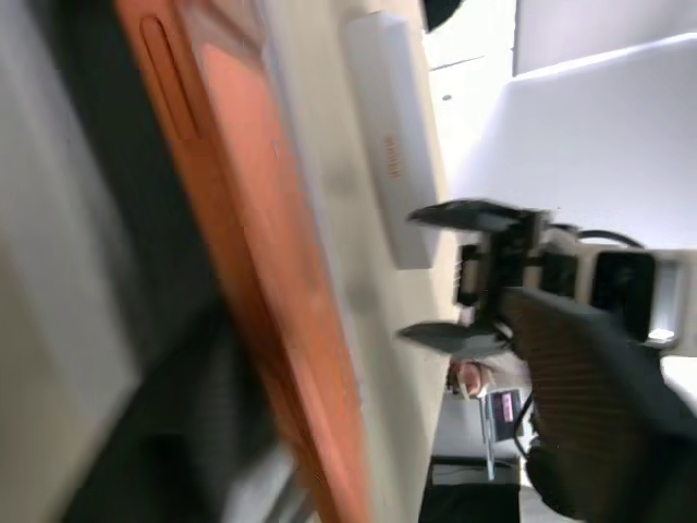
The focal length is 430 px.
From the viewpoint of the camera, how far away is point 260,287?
0.075 m

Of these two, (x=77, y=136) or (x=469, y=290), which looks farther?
(x=469, y=290)

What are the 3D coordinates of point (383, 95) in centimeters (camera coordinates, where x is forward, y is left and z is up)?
(31.5, -2.5, 12.4)

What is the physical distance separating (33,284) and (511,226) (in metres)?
0.222

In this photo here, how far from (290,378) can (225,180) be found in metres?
0.038

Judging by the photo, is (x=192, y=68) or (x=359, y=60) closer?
(x=192, y=68)

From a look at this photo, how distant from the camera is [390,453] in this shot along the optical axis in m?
0.283

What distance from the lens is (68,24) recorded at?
9.3cm

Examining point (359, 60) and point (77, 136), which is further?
point (359, 60)

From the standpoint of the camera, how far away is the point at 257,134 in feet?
0.331

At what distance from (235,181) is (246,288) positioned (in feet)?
0.061

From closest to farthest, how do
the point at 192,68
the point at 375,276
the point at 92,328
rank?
the point at 192,68
the point at 92,328
the point at 375,276

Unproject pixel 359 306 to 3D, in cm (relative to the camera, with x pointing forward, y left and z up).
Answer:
(25.9, -0.6, -2.6)

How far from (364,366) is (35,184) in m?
0.198

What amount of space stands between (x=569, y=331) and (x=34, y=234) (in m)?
0.105

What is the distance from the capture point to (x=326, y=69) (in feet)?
0.823

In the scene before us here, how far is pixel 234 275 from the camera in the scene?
0.076 metres

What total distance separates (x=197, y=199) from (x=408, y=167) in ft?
0.900

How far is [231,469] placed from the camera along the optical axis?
7.3 centimetres

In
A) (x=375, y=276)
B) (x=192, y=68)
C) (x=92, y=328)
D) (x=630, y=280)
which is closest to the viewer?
(x=192, y=68)

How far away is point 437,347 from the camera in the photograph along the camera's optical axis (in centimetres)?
23.2

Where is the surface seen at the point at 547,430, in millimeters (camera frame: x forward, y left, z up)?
(86, -40, -34)

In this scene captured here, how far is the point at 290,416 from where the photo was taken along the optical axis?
84 millimetres
